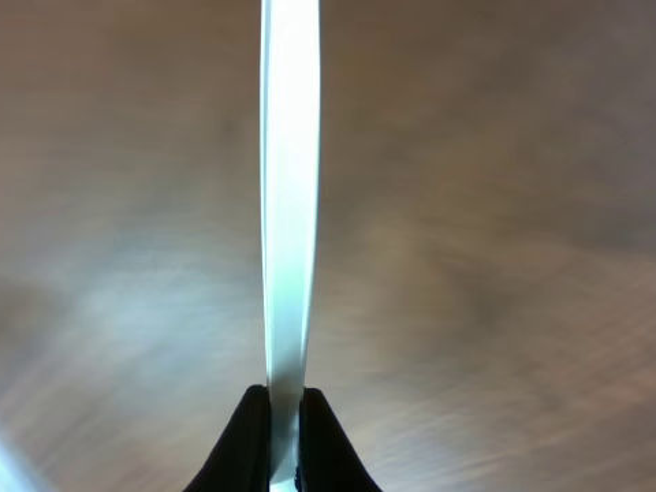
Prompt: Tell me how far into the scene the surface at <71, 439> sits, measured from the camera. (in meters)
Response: Maybe 0.226 m.

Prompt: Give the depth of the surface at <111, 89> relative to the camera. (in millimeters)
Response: Maybe 171 mm.

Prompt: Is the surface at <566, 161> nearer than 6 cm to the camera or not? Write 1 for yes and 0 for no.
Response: 0

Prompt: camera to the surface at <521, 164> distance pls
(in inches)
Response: It's 5.8 in away.

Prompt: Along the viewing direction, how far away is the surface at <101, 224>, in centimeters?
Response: Maybe 18.8 cm.

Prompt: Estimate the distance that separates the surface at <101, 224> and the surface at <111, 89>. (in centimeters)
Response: That's roughly 5.8 cm.

